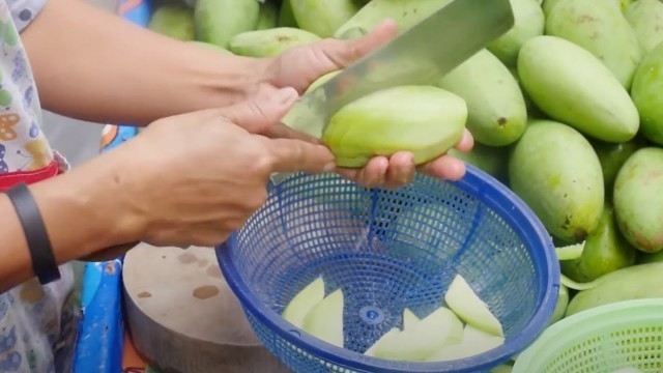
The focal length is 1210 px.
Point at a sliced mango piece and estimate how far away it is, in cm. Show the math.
Pixel: (420, 338)
Edges: (371, 355), (461, 322)
Size in the image = sqrt((461 - 371)^2 + (355 - 322)^2) = 96 px
Physical size: about 8.2 cm
Depth = focal length * physical size / size in the image = 1210 * 8.2 / 96 = 103.4 cm
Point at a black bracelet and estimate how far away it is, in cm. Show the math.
Pixel: (34, 234)
Edges: (18, 184), (51, 281)
Size in the image = sqrt((51 - 18)^2 + (281 - 184)^2) = 102 px
Physical size: about 7.1 cm
Depth = focal length * physical size / size in the image = 1210 * 7.1 / 102 = 84.2 cm
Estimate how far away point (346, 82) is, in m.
0.979
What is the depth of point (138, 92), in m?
1.078
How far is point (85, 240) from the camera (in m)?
0.861
